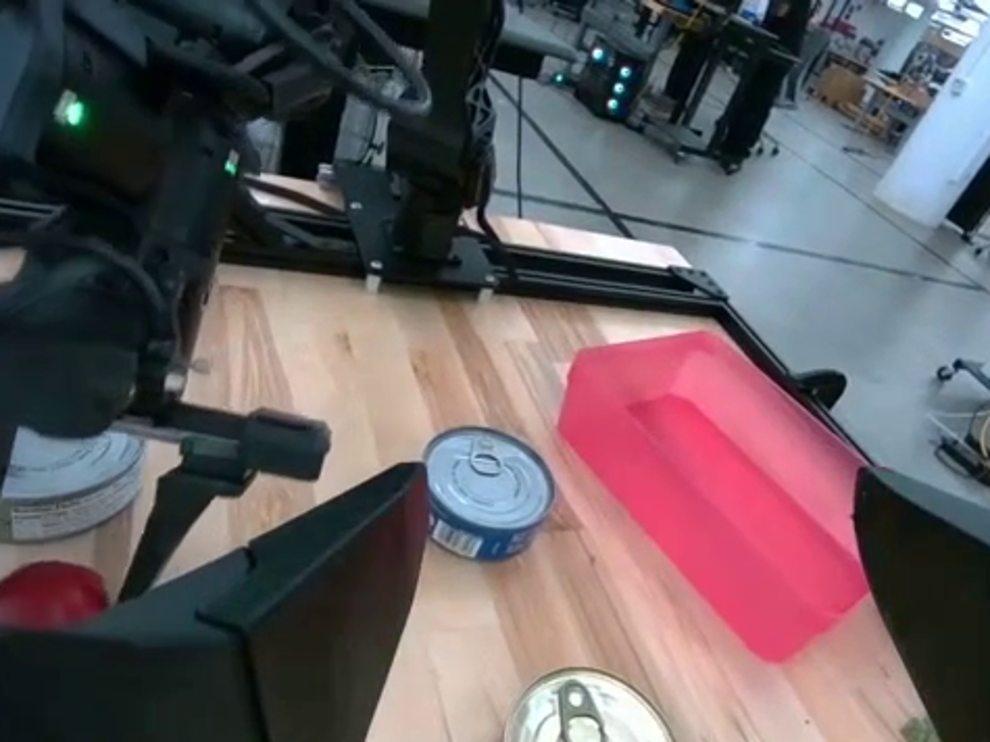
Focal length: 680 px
To center on the red fruit at (46, 597), the arm must translate left.
The along-axis distance from the fingertips to the red fruit at (46, 597) works out to 4.7 inches.
